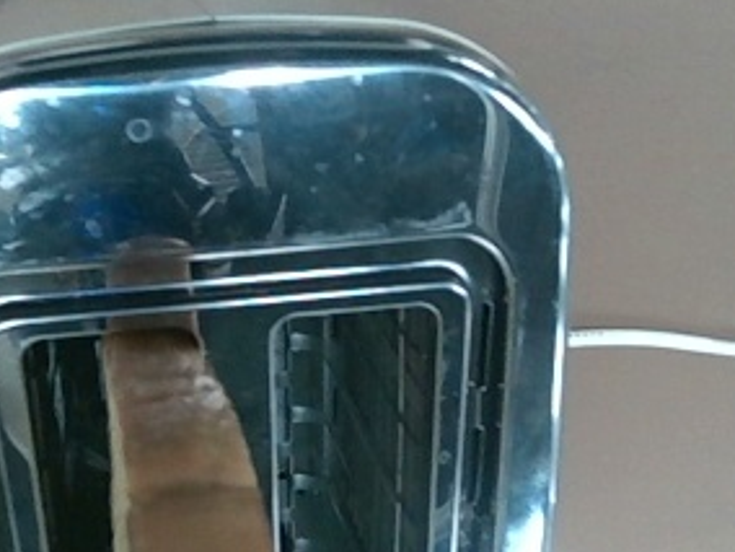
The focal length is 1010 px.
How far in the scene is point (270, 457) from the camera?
0.226 metres

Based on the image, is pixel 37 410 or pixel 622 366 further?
pixel 622 366

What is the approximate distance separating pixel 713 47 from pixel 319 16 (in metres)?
0.261

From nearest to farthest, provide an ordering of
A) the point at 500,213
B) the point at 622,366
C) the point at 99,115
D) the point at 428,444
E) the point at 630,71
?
1. the point at 99,115
2. the point at 500,213
3. the point at 428,444
4. the point at 630,71
5. the point at 622,366

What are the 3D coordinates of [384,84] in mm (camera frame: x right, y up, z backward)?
(3, 37, -199)

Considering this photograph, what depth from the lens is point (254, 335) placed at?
212 mm

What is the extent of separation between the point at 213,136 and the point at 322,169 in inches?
0.89

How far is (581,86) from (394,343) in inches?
7.45

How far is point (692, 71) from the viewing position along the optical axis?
1.374 ft

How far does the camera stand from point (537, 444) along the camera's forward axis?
24.1 centimetres

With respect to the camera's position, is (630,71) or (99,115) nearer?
(99,115)

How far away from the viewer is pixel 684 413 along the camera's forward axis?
0.479m

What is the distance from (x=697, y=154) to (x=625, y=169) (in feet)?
0.106

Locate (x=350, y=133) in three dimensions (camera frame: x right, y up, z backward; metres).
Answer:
(-0.004, 0.028, -0.200)

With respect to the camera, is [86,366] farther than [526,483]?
No

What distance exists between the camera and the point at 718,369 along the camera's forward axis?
0.475 metres

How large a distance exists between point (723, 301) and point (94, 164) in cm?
34.7

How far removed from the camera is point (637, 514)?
19.46 inches

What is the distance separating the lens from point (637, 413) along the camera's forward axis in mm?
473

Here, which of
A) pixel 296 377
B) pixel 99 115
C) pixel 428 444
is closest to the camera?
pixel 99 115

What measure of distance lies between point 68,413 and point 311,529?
146 mm

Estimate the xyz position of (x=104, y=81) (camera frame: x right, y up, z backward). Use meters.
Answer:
(-0.050, 0.037, -0.188)

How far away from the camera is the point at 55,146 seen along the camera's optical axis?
187mm
